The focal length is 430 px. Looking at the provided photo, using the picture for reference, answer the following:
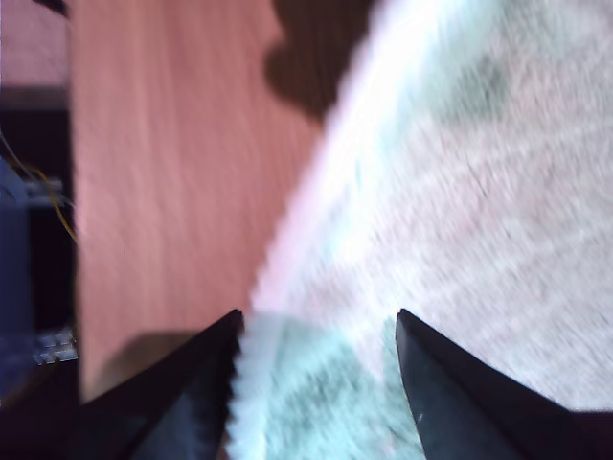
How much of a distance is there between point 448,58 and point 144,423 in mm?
160

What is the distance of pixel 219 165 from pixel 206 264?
0.033 m

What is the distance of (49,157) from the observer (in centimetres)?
67.9

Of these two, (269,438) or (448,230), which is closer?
(269,438)

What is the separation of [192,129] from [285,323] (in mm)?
70

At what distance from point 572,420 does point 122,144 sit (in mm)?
132

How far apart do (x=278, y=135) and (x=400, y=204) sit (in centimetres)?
5.1

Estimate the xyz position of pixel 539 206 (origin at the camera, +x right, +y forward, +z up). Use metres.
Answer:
(0.093, 0.178, 0.011)

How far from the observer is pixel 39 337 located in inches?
25.18

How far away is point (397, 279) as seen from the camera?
0.510ft

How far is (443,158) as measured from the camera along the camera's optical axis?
0.167 m

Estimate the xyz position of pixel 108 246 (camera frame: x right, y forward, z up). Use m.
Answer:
(-0.061, 0.130, -0.004)

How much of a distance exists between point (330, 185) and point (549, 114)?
0.341ft

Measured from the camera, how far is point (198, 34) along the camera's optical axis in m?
0.146

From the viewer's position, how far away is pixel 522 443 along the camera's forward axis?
0.068m

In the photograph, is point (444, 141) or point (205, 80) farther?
point (444, 141)

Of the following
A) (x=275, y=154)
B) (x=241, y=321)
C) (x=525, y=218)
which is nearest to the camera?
(x=241, y=321)

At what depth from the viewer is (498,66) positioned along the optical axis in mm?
177

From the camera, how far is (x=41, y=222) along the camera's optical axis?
0.660 m

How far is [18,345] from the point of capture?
0.610 m

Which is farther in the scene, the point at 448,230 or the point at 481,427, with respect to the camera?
the point at 448,230

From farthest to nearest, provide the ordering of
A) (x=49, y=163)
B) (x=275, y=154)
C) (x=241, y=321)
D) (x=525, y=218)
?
(x=49, y=163) → (x=525, y=218) → (x=275, y=154) → (x=241, y=321)

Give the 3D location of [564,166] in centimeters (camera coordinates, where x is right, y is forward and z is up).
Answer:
(10.6, 18.4, 2.8)
